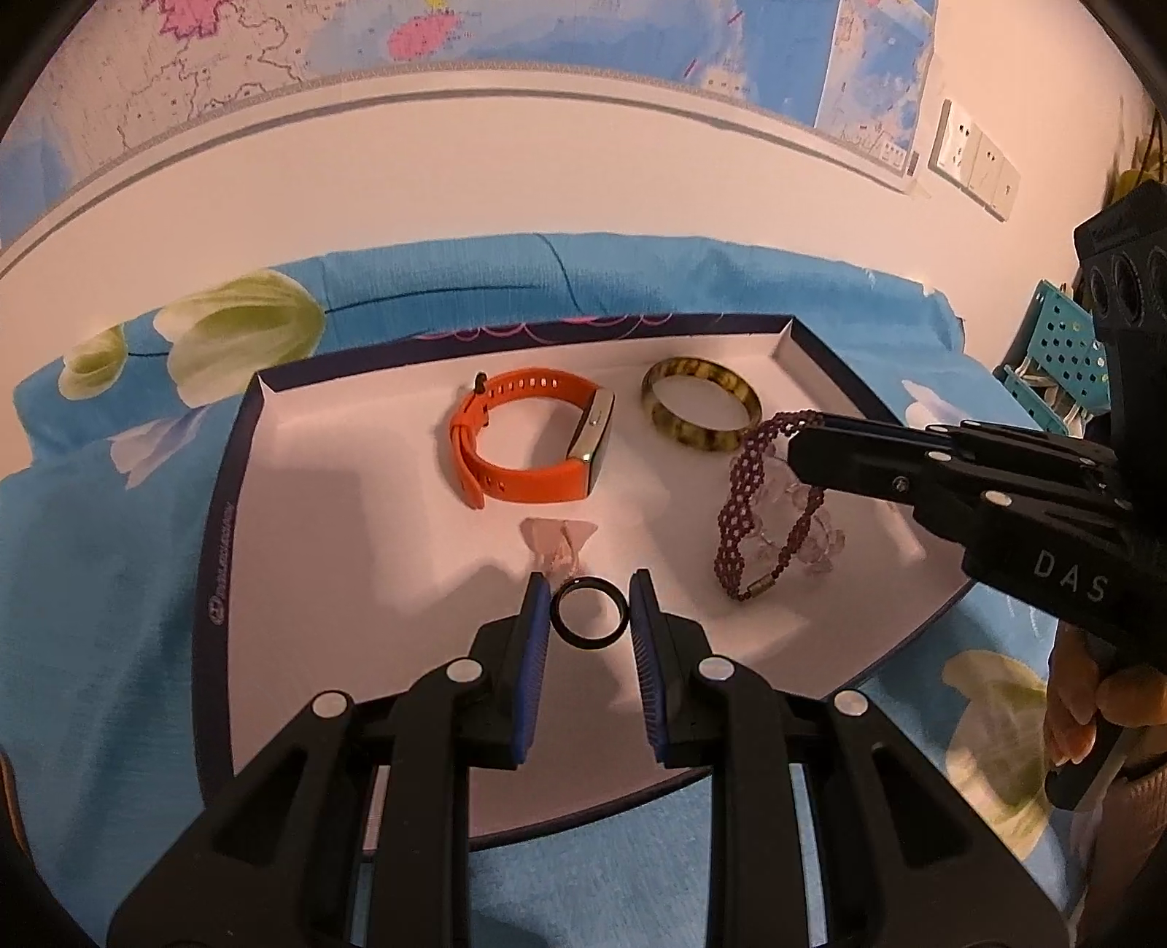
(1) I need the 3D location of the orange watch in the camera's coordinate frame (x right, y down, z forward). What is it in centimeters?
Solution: (-0.7, 0.4, 15.8)
